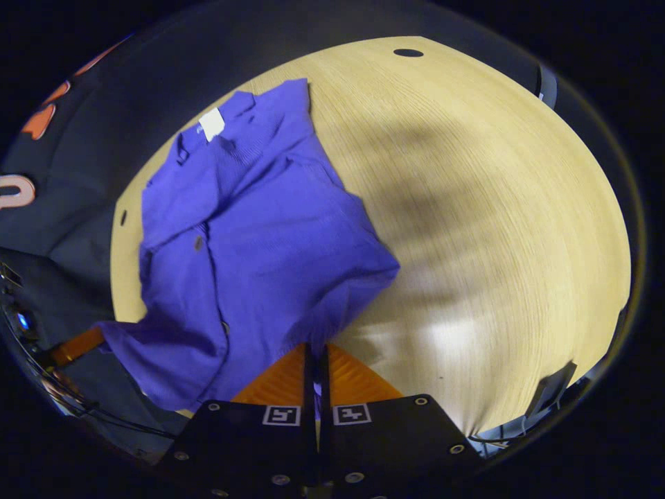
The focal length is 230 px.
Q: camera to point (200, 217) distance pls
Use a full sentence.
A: The depth of point (200, 217) is 8.7 in.
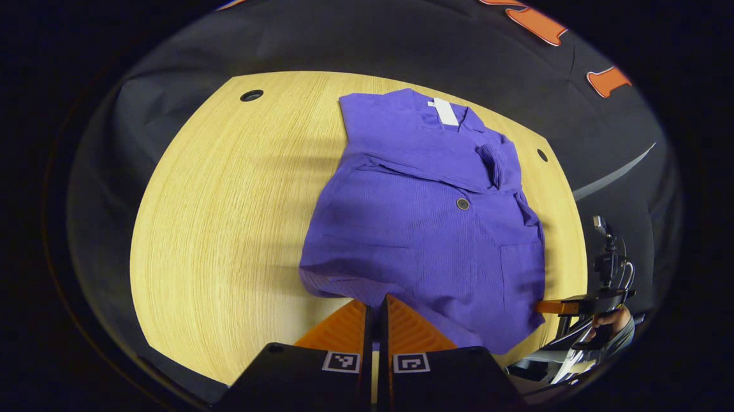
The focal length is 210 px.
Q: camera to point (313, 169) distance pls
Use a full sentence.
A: The depth of point (313, 169) is 11.7 in.
